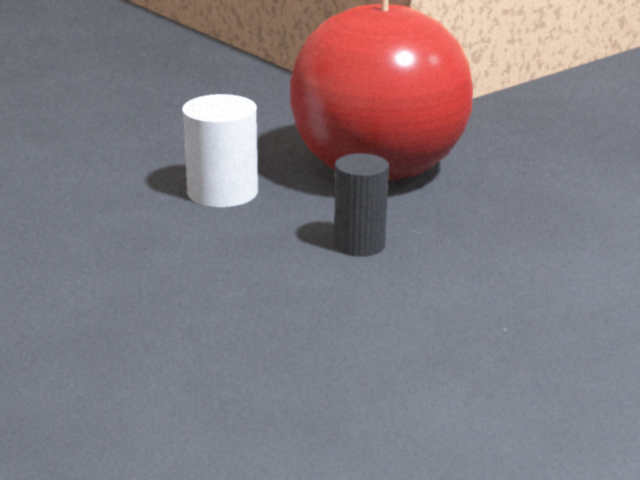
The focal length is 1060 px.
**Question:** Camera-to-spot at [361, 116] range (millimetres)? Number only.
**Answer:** 371

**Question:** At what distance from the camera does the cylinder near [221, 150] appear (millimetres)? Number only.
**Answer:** 377

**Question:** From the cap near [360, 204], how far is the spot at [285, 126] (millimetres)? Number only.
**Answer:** 120

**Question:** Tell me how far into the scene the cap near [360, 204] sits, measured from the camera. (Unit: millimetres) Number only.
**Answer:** 346

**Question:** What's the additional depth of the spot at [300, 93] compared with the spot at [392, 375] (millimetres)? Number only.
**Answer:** 91

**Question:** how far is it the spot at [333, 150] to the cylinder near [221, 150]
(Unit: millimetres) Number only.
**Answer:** 41

